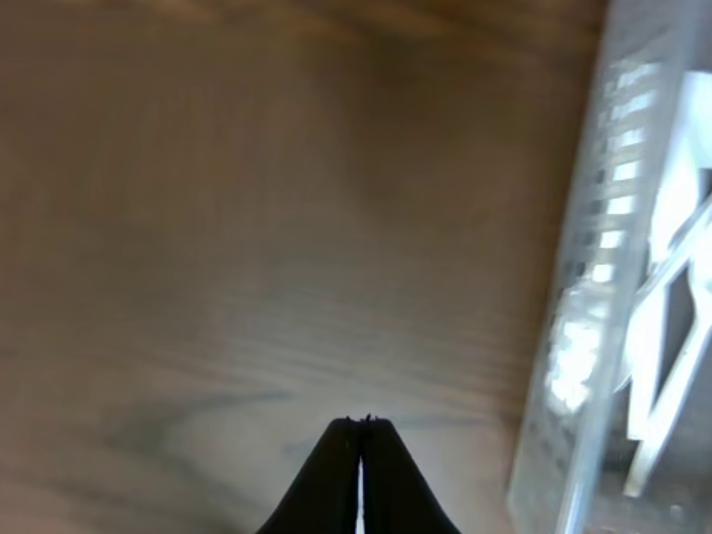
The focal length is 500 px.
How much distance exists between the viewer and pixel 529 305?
25.7 cm

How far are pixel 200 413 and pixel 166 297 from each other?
63 mm

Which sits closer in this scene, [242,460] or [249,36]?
[249,36]

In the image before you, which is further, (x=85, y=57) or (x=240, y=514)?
(x=240, y=514)

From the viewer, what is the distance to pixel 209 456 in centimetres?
26.4

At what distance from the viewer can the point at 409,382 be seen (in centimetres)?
26.1

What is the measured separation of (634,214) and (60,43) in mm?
269

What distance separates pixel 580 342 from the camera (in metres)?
0.205

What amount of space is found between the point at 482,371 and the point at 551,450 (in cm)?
5.4

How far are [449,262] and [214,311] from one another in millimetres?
123

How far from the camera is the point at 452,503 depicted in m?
0.267

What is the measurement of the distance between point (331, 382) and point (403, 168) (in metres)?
0.116

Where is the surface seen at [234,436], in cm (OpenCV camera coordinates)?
(-6.4, 9.0, 26.3)

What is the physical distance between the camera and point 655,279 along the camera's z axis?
0.254m

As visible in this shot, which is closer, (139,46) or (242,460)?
(139,46)

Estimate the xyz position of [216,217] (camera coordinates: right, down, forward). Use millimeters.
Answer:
(-71, -25, 252)

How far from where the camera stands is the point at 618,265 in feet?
0.582

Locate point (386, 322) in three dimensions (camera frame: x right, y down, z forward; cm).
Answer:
(1.6, 2.8, 25.8)

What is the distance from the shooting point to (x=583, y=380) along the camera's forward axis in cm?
19.4

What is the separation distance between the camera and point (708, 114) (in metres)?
0.245

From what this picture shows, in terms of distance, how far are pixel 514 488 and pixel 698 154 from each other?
0.193 m
